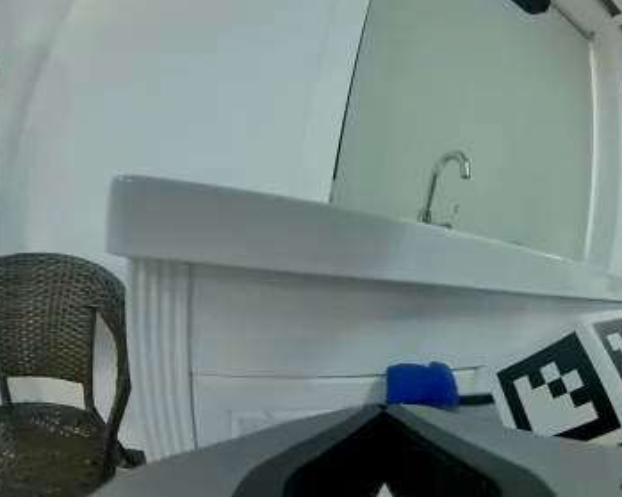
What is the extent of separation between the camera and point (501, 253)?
209mm

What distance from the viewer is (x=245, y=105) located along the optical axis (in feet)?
2.331

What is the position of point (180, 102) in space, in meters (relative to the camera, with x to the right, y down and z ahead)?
(-0.360, -0.386, 0.687)

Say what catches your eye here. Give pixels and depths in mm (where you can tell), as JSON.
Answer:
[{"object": "blue cloth", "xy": [421, 383], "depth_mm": 206}, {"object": "faucet", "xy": [432, 187], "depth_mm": 726}, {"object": "dark wicker chair", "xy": [11, 464]}]

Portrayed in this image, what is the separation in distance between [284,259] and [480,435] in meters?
0.145

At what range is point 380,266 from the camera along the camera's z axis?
0.189 meters

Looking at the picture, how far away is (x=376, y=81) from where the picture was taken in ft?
3.102

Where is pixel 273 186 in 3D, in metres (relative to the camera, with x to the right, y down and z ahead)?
(-0.101, -0.164, 0.728)

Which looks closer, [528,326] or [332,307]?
[332,307]

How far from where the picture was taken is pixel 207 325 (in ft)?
0.672

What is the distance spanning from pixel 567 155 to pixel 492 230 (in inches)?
32.68

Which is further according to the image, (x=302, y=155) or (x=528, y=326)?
(x=302, y=155)

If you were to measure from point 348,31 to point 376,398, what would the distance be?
984mm

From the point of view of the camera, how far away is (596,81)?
1.126 meters

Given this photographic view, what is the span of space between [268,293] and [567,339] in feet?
0.653

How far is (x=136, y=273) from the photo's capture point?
19.5cm

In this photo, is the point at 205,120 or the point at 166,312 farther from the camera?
the point at 205,120

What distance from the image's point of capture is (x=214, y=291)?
0.670 ft
